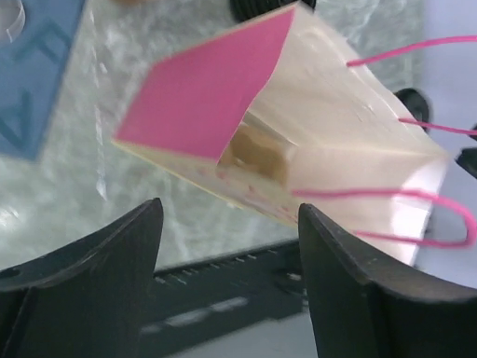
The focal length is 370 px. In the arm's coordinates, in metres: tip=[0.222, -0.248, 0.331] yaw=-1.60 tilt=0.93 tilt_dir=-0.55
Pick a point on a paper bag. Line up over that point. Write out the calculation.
Paper bag: pixel (320, 144)
Where the gripper would land: (84, 153)
Gap right in the image ≈ 0.239 m
Gap up in the image ≈ 0.011 m
Image right, in the arm's axes = (cos(yaw), sin(yaw)) = (cos(-1.60), sin(-1.60)) = (-0.029, -1.000)
Image up, in the arm's axes = (-sin(yaw), cos(yaw)) = (1.000, -0.029)
Move = gap right * image right + gap up * image up = 0.239 * (-0.029, -1.000) + 0.011 * (1.000, -0.029) = (0.004, -0.239) m
Target = tip + move = (0.222, -0.248) + (0.004, -0.239) = (0.226, -0.487) m
Distance to move = sqrt(0.004^2 + (-0.239)^2) = 0.239 m
Lined up before moving (within 0.02 m)? 0.239 >= 0.02, so no
